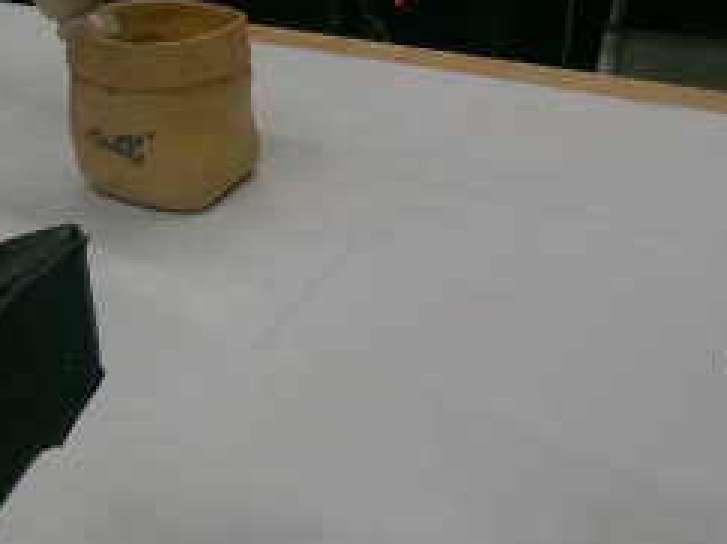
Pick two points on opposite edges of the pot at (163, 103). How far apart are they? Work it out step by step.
True size ~ 8.0 cm
Edges: (69, 98), (251, 49)
Size in the image = sqrt((251 - 69)**2 + (98 - 49)**2) = 188 px
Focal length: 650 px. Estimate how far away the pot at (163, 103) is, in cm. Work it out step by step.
Distance from the camera = focal length * true size / size in the image = 650 * 8.0 / 188 = 27.7 cm
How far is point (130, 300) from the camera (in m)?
0.24
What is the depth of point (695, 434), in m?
0.18
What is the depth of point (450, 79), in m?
0.43
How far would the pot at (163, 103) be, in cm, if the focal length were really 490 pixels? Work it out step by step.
Distance from the camera = focal length * true size / size in the image = 490 * 8.0 / 188 = 20.9 cm
